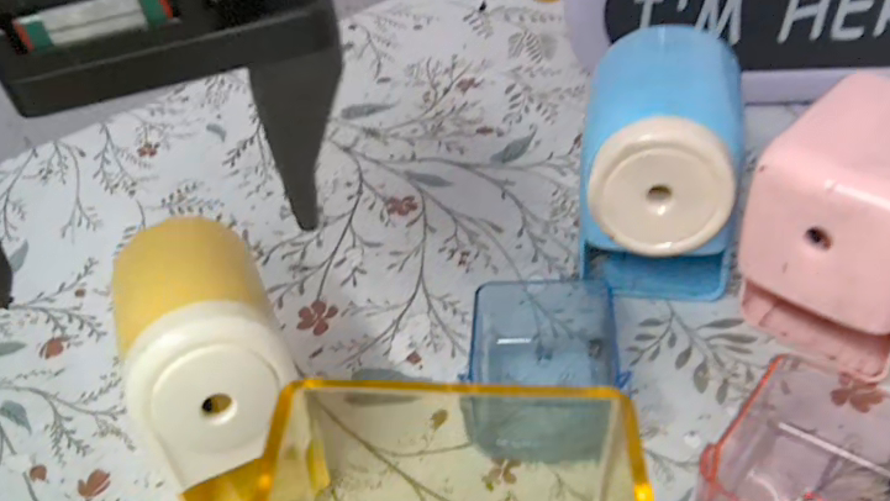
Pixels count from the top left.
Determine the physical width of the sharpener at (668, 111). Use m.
Probably around 0.050 m.
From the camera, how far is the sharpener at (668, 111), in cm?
That's 27.2 cm.
